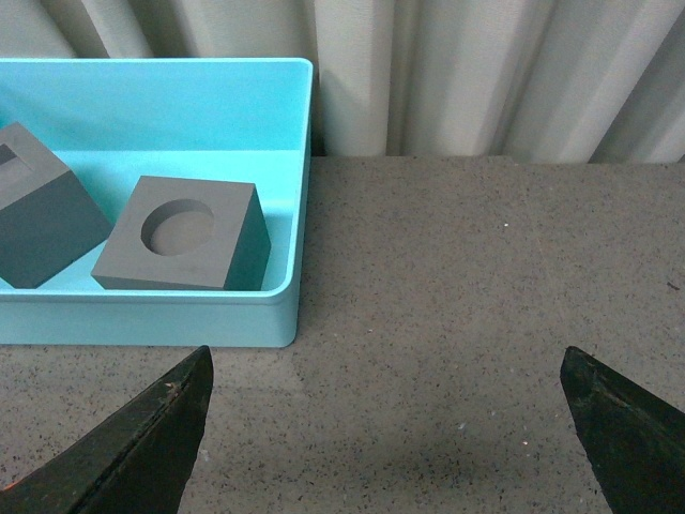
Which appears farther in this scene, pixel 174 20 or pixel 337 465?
pixel 174 20

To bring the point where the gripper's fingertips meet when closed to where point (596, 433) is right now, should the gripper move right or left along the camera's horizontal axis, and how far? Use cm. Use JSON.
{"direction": "right", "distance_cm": 4.4}

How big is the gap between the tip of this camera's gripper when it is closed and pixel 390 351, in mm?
233

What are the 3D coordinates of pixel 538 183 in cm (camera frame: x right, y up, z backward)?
(19.7, 7.9, -42.6)

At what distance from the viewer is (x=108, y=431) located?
71 millimetres

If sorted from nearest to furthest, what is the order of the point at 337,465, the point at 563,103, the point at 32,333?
the point at 337,465 < the point at 32,333 < the point at 563,103

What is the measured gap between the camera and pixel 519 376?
1.033 ft

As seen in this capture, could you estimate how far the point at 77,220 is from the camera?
0.353 m

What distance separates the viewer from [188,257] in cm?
27.9

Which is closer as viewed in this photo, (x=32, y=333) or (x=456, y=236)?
(x=32, y=333)

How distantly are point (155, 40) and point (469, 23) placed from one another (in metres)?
0.281

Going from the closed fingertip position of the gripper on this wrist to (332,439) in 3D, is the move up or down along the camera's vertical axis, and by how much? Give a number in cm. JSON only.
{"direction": "down", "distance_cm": 9.9}

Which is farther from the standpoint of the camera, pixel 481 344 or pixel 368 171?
pixel 368 171

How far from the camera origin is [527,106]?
441 millimetres

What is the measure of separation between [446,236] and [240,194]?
18.9cm

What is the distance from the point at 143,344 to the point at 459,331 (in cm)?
24.4

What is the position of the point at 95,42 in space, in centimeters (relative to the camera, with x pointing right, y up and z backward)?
(-22.4, 19.9, -38.2)

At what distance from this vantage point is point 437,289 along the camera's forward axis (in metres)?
0.357

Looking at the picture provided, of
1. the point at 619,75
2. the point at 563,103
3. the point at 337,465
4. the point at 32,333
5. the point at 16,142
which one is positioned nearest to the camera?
the point at 337,465

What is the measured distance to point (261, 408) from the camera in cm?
30.4

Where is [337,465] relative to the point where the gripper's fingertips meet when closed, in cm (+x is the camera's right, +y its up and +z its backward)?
(-1.2, -11.3, -18.2)

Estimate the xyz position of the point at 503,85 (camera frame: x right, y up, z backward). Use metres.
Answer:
(0.146, 0.162, -0.387)

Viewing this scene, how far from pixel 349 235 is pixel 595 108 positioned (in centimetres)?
26.2

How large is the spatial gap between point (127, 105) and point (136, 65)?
1.84 inches

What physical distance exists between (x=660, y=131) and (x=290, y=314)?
42.3 cm

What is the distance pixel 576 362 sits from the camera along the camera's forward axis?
94 mm

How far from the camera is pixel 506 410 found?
30.1cm
